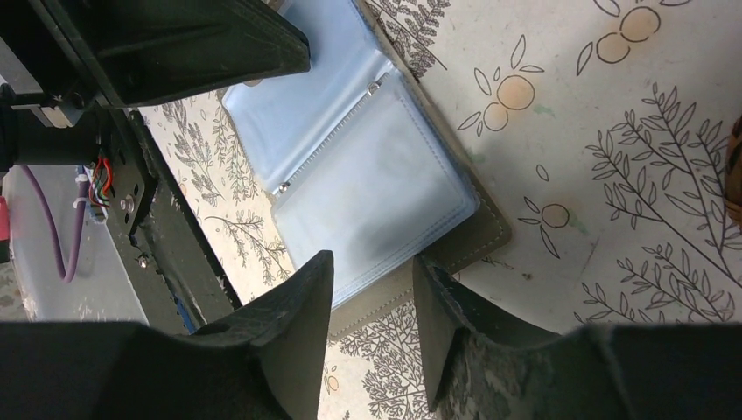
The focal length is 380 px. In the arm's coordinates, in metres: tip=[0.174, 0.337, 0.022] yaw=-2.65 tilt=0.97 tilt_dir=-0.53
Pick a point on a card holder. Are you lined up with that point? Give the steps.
Card holder: pixel (377, 196)
Spot straight below the gripper: (382, 258)
Gap right in the image ≈ -0.002 m
Gap up in the image ≈ 0.025 m
Image right, in the arm's axes = (cos(yaw), sin(yaw)) = (cos(-2.65), sin(-2.65)) = (-0.882, -0.472)
Image up, in the arm's axes = (-sin(yaw), cos(yaw)) = (0.472, -0.882)
Move = gap right × image right + gap up × image up = -0.002 × (-0.882, -0.472) + 0.025 × (0.472, -0.882) = (0.014, -0.021) m
New position = tip + move = (0.174, 0.337) + (0.014, -0.021) = (0.188, 0.316) m
Distance to move = √(0.014² + (-0.021)²) = 0.025 m
Lined up (within 0.02 m)? 0.025 ≥ 0.02, so no
